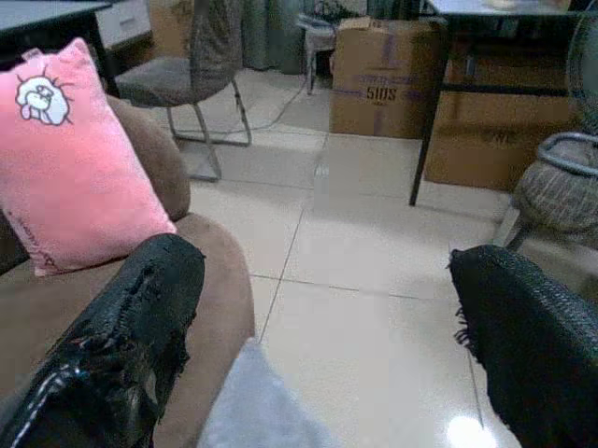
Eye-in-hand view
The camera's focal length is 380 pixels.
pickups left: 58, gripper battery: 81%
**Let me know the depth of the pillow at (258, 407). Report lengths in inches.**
21.8in.

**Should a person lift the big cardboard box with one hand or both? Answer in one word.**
Both

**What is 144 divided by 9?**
It's 16

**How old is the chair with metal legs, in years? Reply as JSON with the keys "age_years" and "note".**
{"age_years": null, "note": "The chair's age can't be told from the photo."}

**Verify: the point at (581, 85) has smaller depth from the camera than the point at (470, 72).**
Yes.

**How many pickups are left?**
58 pickups

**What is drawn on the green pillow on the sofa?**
The pillow is pink, with a white cartoon animal.

